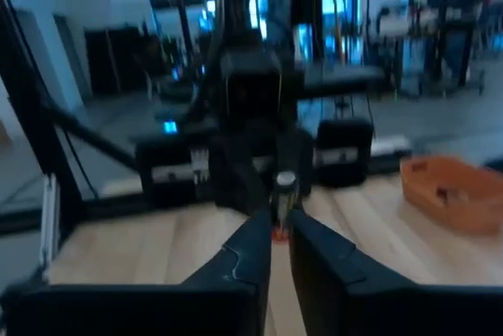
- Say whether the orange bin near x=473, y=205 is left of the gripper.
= No
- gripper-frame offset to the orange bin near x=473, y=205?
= Right by 29.3 centimeters, down by 13.1 centimeters, forward by 26.6 centimeters
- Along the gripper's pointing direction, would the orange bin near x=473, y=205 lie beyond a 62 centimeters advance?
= No
